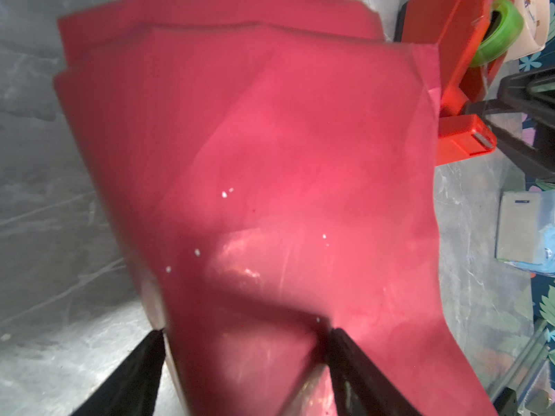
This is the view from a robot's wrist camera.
Tell me how much farther the gripper must advance to line up with the green roll.
[A] 9.4 centimeters
[B] 16.5 centimeters
B
Tell me how much farther the gripper must advance to line up with the paper at (289, 120).
0.9 centimeters.
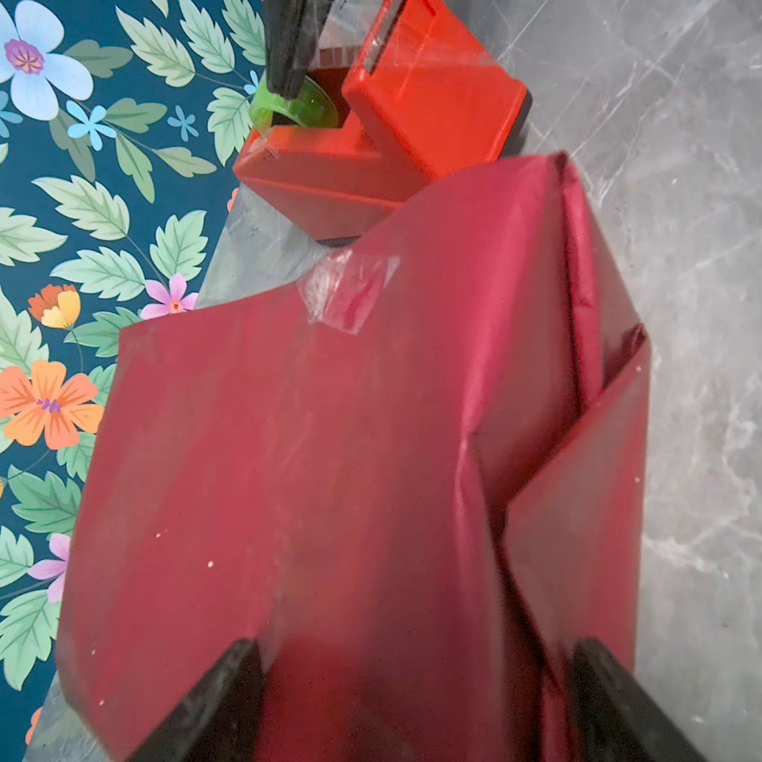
Tell me how much farther the gripper must advance to line up with the red tape dispenser.
[A] 2.0 centimeters
[B] 14.2 centimeters
[C] 3.8 centimeters
[D] 7.4 centimeters
B
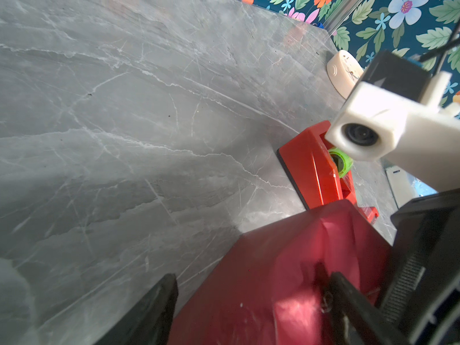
Tell me how much farther the gripper must advance to line up with the green tape roll.
[A] 34.7 centimeters
[B] 16.8 centimeters
B
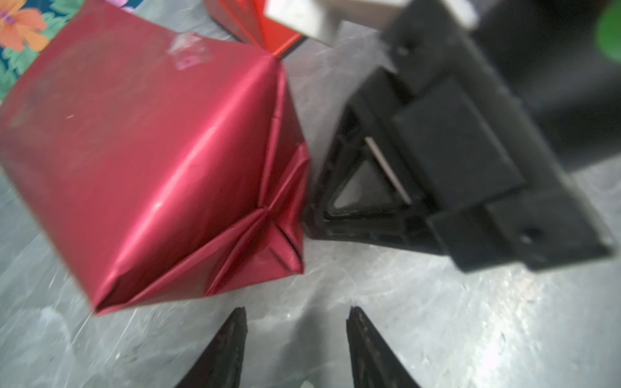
Tell me how much farther the gripper must advance to line up with the glossy red wrapping paper at (154, 159).
[A] 3.6 centimeters
[B] 5.6 centimeters
A
